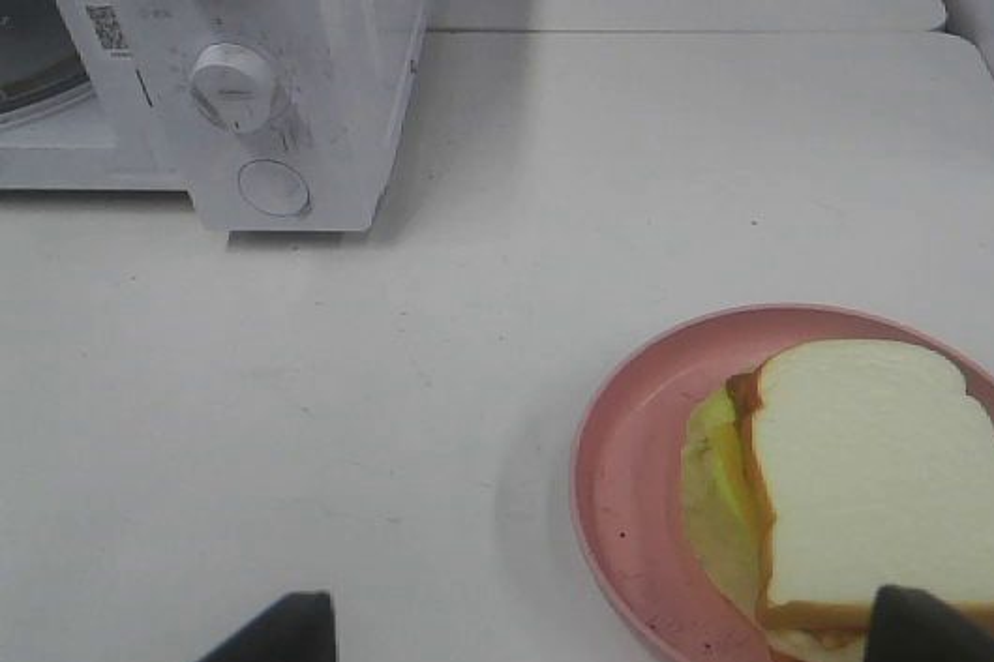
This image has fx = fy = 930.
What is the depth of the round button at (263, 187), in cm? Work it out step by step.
True span ≈ 3.5 cm
Endpoints: (239, 187), (306, 187)
Span in the image = 306 - 239 = 67 px
Depth = focal length * true span / span in the image = 930 * 3.5 / 67 = 48.6 cm
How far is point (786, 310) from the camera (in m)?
0.464
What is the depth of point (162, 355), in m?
0.481
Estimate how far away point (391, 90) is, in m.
0.555
